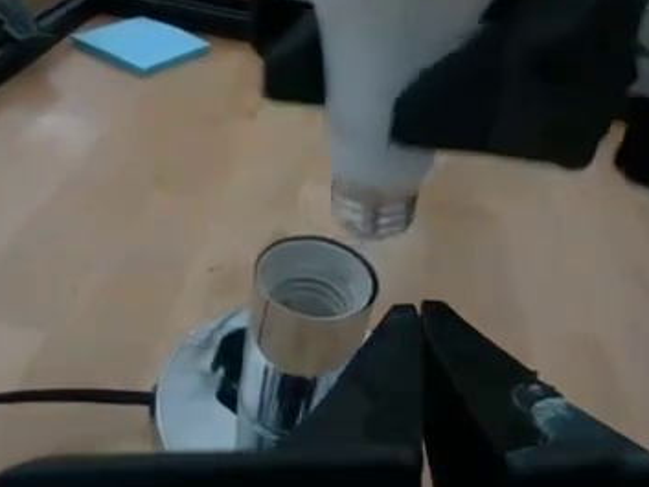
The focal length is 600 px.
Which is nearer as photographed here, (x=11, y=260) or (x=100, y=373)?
(x=100, y=373)

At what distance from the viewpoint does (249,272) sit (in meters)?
0.302

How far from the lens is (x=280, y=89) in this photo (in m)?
0.153

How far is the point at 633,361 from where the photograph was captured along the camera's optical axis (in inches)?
11.51

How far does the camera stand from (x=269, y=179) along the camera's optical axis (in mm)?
366

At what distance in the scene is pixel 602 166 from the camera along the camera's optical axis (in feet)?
1.473

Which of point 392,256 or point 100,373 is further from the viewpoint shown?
point 392,256

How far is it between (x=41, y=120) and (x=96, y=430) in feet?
0.751

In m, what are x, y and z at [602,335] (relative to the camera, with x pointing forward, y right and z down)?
(0.303, 0.146, 0.048)

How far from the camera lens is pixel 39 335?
255mm

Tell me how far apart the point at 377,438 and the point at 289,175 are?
319 millimetres

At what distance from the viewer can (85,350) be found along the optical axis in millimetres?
252

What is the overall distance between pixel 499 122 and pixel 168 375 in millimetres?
160

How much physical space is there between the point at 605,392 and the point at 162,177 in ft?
0.861

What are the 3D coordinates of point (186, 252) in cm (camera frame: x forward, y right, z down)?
(30.6, -6.9, 0.4)

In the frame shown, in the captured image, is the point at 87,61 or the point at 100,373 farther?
the point at 87,61

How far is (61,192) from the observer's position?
1.073 feet

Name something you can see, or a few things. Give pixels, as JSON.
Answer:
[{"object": "chrome socket", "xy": [307, 313]}, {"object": "black cord", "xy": [30, 397]}]
